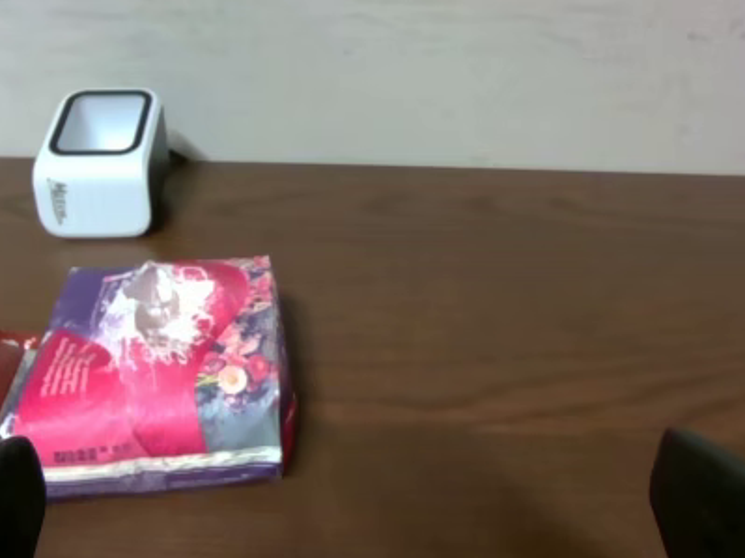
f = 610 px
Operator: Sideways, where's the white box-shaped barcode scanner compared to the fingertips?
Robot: left: 17.8 centimetres
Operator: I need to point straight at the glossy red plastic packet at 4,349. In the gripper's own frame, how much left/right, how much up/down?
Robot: left: 18.5 centimetres / down: 10.5 centimetres
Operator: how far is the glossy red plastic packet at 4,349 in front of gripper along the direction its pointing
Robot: 21.0 centimetres
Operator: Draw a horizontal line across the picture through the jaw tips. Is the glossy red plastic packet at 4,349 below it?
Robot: no
